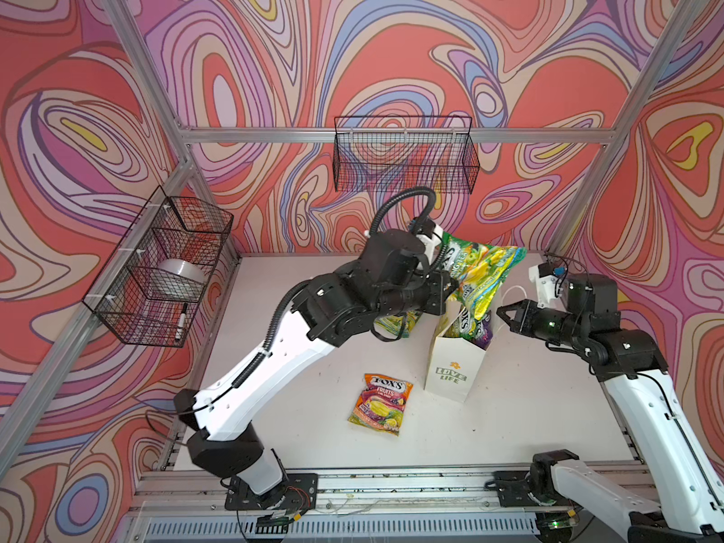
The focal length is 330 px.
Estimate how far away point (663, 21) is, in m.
0.753
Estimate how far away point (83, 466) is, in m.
0.619
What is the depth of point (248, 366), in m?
0.391
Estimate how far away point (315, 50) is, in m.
0.798
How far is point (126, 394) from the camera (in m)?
0.737
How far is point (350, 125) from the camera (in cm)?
92.1
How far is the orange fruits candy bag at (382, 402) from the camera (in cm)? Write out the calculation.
Opposite edges: (358, 395), (405, 409)
True span ≈ 12.6 cm
Span in the image = √((405 - 358)² + (409 - 395)²) = 49 px
Depth = focal length · true span / span in the image = 330 · 12.6 / 49 = 84.9 cm
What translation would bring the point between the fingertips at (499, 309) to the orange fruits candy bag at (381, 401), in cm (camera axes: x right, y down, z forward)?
-25.3, 24.4, 13.4
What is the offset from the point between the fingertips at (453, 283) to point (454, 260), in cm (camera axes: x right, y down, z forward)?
-0.3, -4.0, -2.0
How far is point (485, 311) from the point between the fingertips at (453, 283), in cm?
9.0
